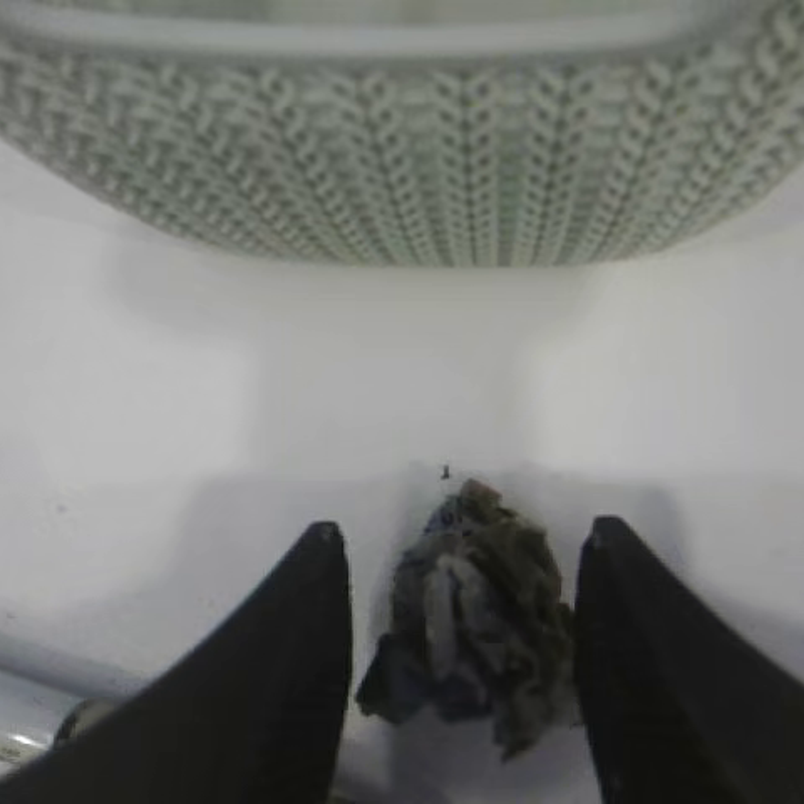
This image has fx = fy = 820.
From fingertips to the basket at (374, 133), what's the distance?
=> Something like 2.3 inches.
